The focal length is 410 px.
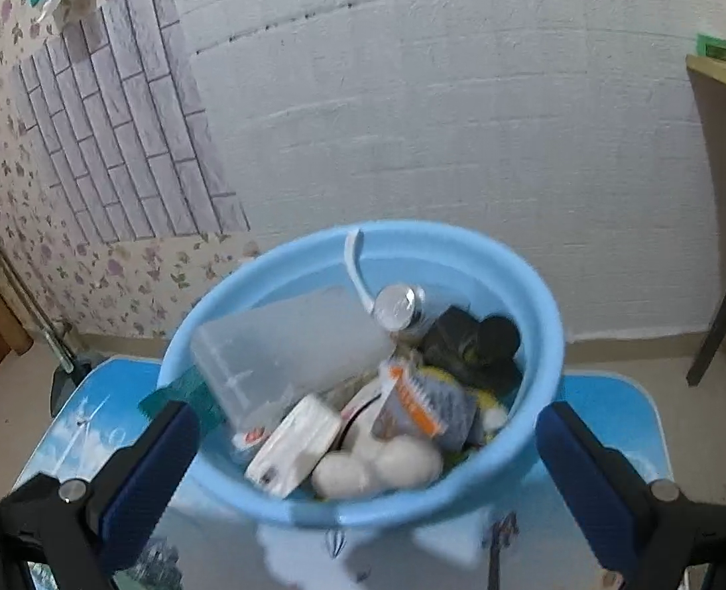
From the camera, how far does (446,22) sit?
0.519 meters

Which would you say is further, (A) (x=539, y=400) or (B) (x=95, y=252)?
(B) (x=95, y=252)

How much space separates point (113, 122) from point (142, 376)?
2.218 feet

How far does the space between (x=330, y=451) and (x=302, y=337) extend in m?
0.075

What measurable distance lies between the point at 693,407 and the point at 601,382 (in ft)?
2.547

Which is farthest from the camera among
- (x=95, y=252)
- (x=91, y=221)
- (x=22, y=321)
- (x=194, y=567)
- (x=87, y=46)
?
(x=22, y=321)

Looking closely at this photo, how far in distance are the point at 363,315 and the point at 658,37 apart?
2.182 feet

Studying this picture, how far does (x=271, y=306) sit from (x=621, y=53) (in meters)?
0.656

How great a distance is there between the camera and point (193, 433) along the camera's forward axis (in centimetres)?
10.2

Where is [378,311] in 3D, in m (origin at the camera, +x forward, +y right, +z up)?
(0.260, 0.010, -0.010)

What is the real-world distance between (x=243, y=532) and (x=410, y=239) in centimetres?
25.7

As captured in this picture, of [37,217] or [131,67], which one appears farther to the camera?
[37,217]

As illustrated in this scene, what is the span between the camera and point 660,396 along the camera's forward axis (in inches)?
30.33

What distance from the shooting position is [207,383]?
0.680ft

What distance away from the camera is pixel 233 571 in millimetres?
214

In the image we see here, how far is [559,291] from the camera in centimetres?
80.1

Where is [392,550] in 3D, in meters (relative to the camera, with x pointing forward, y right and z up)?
(0.214, 0.017, -0.157)

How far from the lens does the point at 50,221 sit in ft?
3.240

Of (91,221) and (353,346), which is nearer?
(353,346)

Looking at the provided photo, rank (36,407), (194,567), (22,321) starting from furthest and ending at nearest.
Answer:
1. (22,321)
2. (36,407)
3. (194,567)

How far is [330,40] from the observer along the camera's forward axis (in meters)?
0.573

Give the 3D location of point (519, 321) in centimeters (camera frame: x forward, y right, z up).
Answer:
(24.5, 9.9, -1.7)

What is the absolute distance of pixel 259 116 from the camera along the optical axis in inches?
26.88
